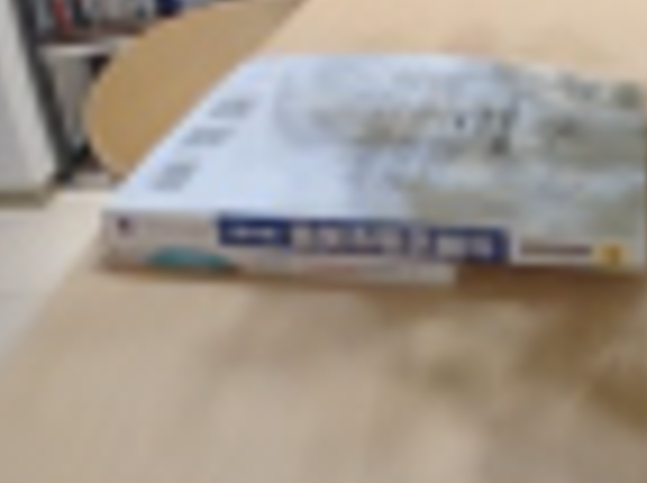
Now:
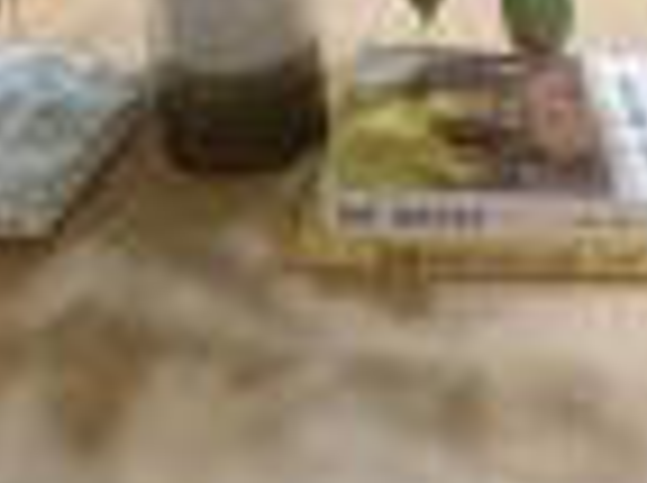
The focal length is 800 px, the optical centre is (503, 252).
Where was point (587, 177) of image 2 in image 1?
out of view
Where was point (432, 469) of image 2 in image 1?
out of view
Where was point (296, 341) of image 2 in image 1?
out of view
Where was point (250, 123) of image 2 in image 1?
out of view
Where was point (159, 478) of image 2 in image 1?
out of view
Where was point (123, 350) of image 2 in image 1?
out of view
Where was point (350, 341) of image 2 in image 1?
out of view
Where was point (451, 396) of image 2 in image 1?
out of view
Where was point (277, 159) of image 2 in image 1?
out of view
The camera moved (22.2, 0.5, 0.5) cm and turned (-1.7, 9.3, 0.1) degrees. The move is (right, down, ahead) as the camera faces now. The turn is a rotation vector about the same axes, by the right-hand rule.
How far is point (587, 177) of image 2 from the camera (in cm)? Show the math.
In image 1: out of view, so can't triangulate
Depth by eye ≈ 34.3 cm
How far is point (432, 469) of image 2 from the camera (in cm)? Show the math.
In image 1: out of view, so can't triangulate
Depth by eye ≈ 26.4 cm
